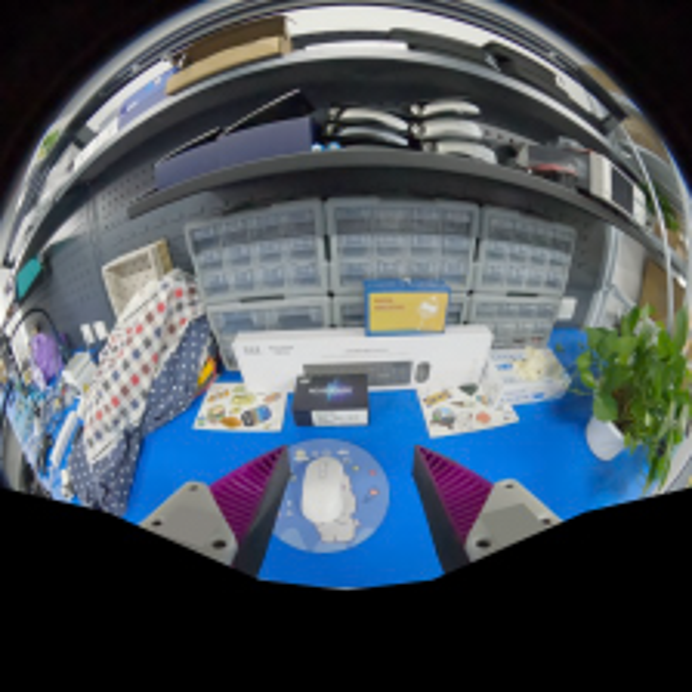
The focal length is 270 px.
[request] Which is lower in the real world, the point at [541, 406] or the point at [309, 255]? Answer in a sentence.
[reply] It's the point at [541, 406].
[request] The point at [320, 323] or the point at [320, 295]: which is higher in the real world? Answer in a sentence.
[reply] It's the point at [320, 295].
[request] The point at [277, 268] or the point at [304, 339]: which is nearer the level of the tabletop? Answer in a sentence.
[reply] The point at [304, 339] is lower.
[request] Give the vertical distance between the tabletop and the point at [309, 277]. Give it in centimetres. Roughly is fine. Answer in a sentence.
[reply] Its height is 24 centimeters.
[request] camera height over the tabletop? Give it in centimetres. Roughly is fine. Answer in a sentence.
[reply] It's 42 centimeters up.
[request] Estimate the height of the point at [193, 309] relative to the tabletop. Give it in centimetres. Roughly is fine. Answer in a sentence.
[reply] It's 17 centimeters up.
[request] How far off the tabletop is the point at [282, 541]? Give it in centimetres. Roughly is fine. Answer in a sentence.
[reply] Its height is 0 centimeters.
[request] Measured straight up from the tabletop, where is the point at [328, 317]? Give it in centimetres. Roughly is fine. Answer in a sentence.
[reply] It's 15 centimeters up.
